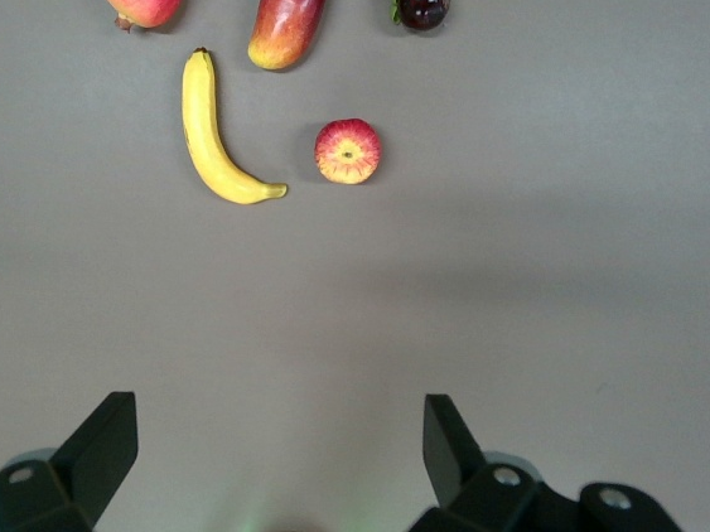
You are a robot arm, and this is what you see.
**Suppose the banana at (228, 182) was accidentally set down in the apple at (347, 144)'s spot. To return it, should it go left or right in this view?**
left

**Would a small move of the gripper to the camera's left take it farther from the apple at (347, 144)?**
yes

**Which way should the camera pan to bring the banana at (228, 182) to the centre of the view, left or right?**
left

